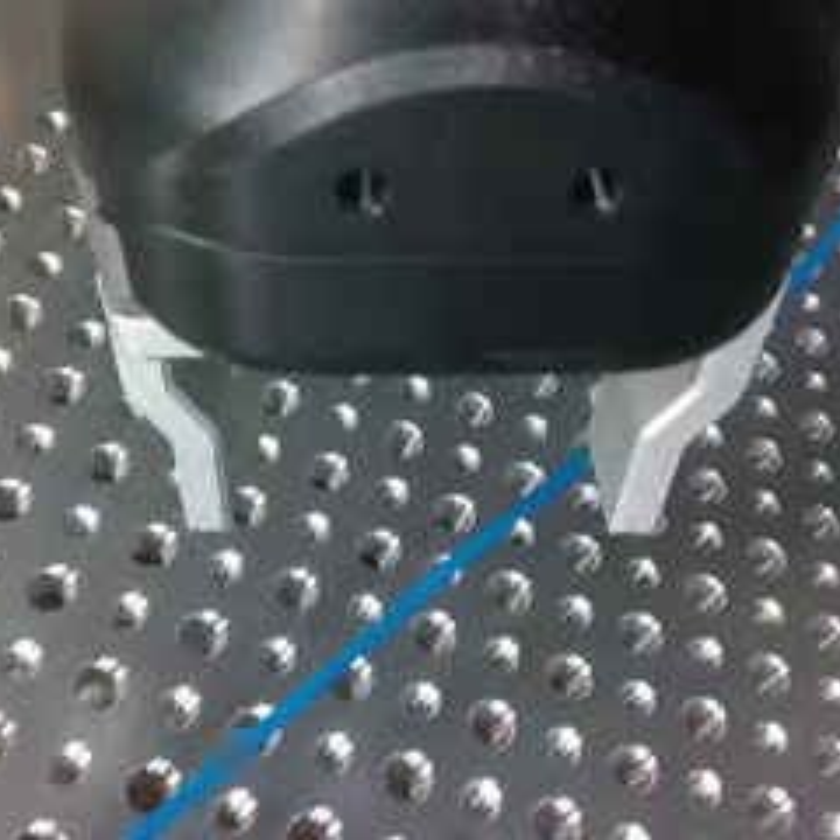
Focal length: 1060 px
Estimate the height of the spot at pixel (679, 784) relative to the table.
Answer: about 0 mm
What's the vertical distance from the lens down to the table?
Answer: about 181 mm
